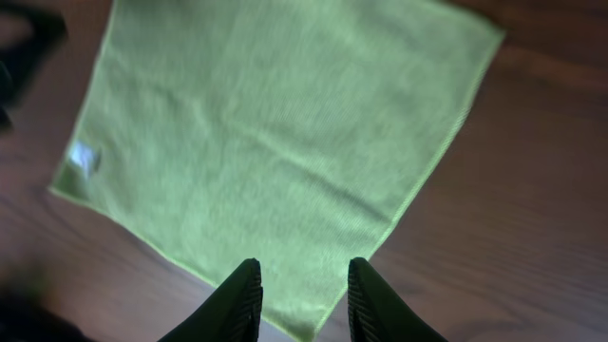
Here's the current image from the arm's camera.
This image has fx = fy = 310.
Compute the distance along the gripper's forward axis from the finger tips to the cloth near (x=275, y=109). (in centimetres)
18 cm
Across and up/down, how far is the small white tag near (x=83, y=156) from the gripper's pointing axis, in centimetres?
left 22 cm, then down 4 cm
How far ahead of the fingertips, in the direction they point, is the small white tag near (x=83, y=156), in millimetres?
208 mm
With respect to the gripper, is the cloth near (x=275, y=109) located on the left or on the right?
left
